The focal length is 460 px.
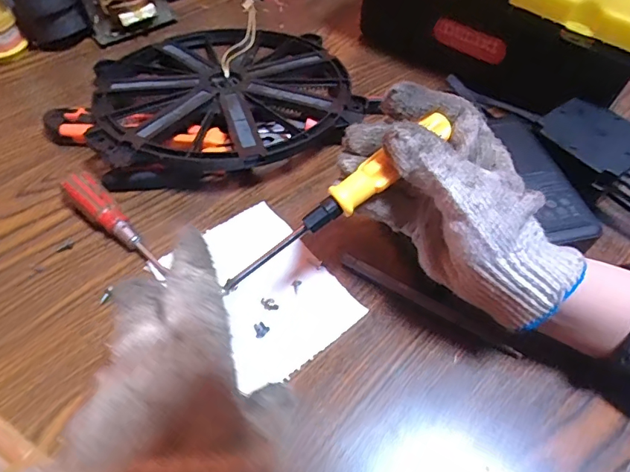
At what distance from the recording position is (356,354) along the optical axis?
0.315 meters

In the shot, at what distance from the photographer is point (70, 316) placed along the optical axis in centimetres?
32.1

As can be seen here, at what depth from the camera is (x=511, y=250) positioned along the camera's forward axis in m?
0.251

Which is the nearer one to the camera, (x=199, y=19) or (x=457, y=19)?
(x=457, y=19)

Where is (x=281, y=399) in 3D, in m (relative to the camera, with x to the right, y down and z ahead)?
(-0.014, 0.070, 0.198)

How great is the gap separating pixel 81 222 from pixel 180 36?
0.869 ft

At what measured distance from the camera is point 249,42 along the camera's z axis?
49.0 centimetres

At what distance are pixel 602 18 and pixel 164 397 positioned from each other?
40.7cm

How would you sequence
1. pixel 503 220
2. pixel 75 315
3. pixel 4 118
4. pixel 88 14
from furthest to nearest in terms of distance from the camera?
pixel 88 14
pixel 4 118
pixel 75 315
pixel 503 220

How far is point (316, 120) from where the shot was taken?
42.2 centimetres

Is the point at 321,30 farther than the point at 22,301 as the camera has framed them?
Yes

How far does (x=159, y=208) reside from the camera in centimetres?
38.3

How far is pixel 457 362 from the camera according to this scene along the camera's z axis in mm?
315

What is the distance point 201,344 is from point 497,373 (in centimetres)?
23.0

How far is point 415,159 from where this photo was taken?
25.6 cm

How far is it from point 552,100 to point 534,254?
10.14 inches

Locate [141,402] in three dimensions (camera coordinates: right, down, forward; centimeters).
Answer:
(-5.2, 5.0, 13.9)

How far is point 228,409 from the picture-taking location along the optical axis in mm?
146

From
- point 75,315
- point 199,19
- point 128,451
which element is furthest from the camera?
point 199,19

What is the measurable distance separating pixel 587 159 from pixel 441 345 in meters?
0.189

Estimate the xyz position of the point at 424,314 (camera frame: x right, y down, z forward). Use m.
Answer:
(0.079, 0.057, 0.331)

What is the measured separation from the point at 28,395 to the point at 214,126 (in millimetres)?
255
